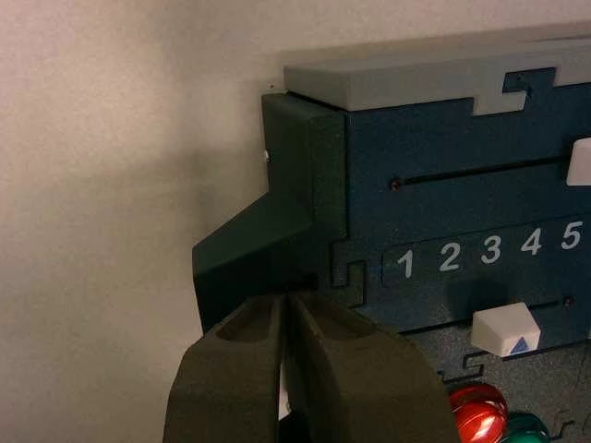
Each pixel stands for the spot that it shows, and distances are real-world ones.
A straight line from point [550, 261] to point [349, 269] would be seven centimetres long.
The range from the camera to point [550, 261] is fourteen centimetres.
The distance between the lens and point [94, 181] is fourteen centimetres.
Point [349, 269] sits twelve centimetres from the camera.
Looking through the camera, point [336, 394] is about seven centimetres away.
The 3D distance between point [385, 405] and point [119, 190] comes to twelve centimetres.
